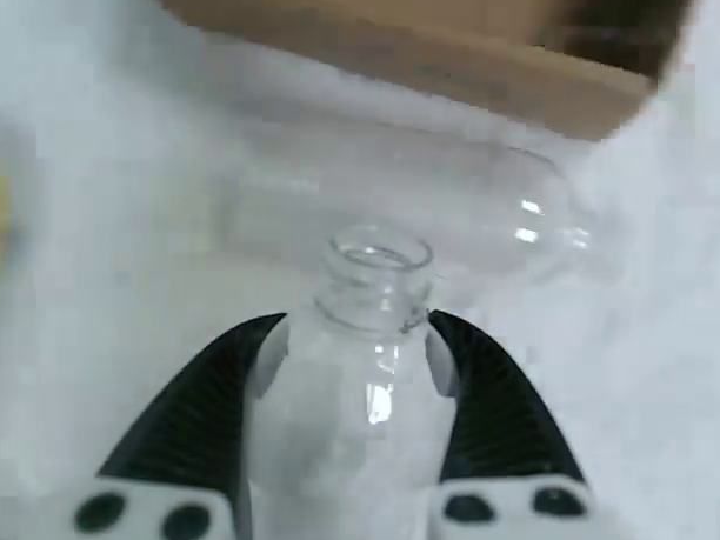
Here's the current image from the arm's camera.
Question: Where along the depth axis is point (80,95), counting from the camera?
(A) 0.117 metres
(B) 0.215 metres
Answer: (B)

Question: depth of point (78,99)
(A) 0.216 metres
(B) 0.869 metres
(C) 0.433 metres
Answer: (A)

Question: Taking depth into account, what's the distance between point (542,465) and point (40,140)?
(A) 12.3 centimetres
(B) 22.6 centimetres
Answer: (B)

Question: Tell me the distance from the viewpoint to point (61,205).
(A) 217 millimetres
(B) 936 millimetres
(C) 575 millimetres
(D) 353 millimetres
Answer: (A)

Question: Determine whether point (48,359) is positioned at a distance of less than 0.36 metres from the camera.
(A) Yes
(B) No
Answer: (A)

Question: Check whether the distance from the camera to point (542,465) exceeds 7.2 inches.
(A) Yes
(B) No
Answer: (B)

